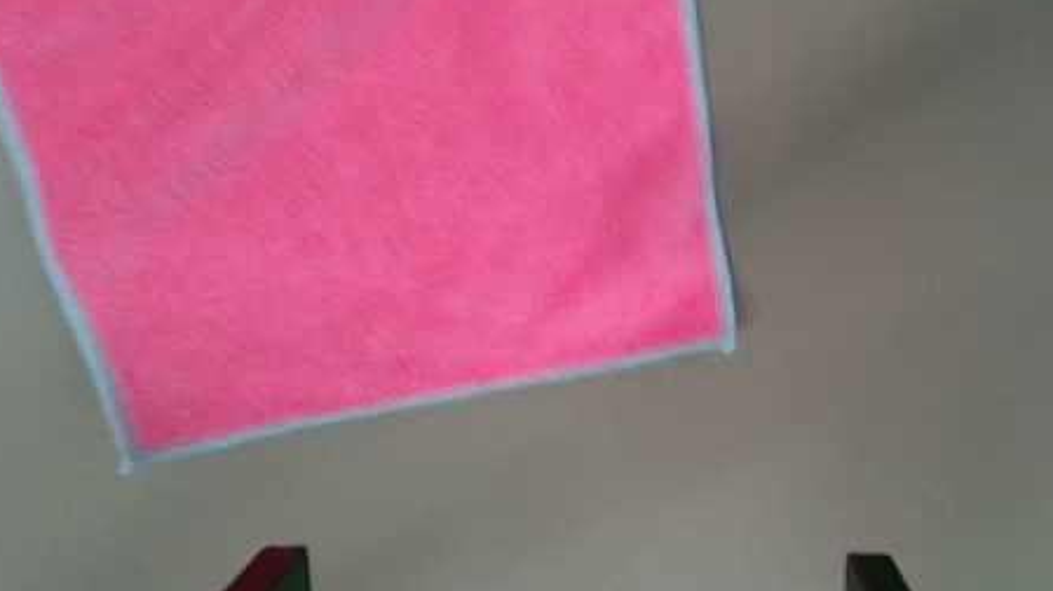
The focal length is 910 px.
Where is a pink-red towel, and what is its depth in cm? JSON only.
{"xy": [329, 19], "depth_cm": 30.6}
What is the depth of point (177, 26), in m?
0.301
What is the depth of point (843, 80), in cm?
33.5
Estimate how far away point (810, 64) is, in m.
0.332
